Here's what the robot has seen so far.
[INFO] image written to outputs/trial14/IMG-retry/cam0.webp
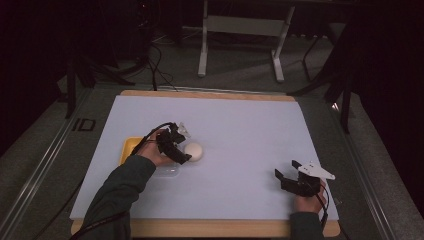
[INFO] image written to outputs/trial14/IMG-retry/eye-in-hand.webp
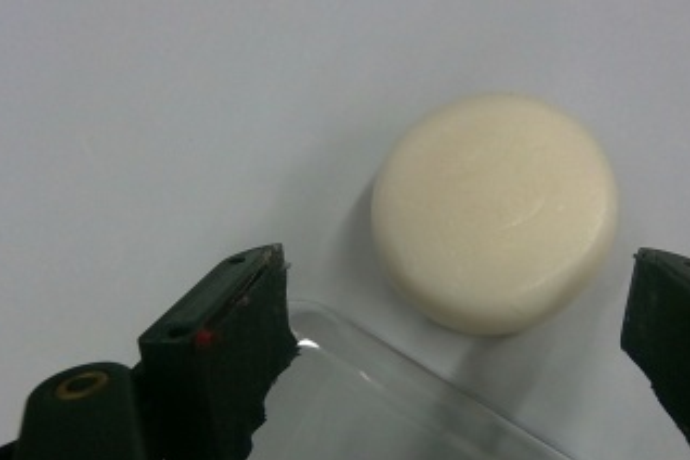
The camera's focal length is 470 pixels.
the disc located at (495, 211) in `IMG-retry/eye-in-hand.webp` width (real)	6.7 cm.
